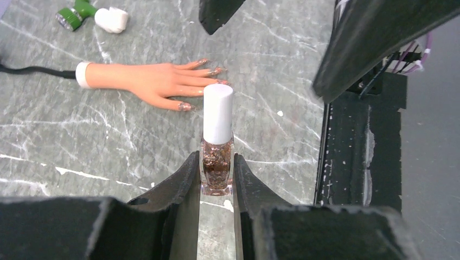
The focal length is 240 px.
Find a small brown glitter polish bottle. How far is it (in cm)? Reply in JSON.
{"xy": [216, 149], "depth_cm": 13.1}
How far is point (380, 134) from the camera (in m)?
0.381
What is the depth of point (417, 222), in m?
0.340
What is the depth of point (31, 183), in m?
0.393
